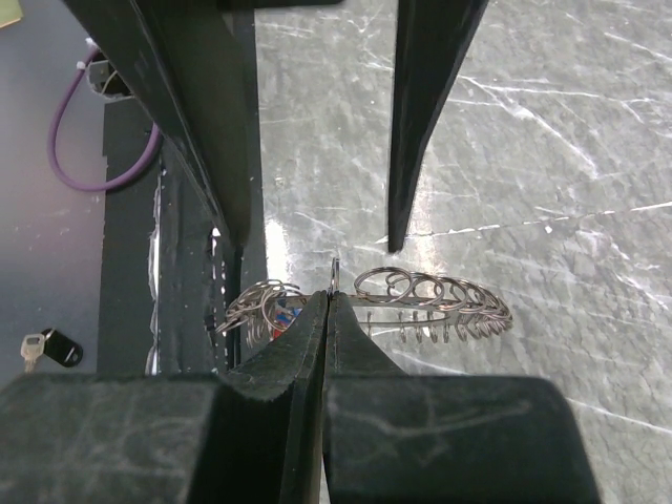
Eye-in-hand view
The actual distance between point 72,350 and point 211,333 is close to 4.9 inches.
Measured from the camera, point 36,192 is 16.4 inches away.
Along the optical axis, point 302,465 is offset behind point 557,488 by 1.4 inches.
Seen from the camera, point 72,350 lies at a depth of 14.2 inches.
